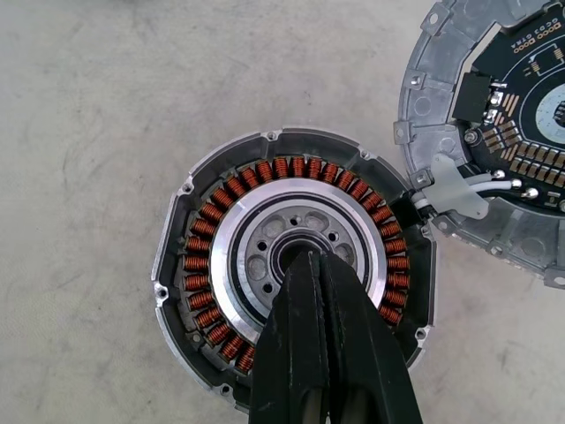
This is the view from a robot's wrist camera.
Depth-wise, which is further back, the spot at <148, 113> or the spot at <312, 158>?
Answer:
the spot at <148, 113>
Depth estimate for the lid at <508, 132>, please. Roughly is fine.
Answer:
106 millimetres
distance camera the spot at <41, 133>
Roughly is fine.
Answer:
156 millimetres
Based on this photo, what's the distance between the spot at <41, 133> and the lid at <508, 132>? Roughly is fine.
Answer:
187 millimetres
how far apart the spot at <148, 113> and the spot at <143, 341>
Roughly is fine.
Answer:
103 millimetres
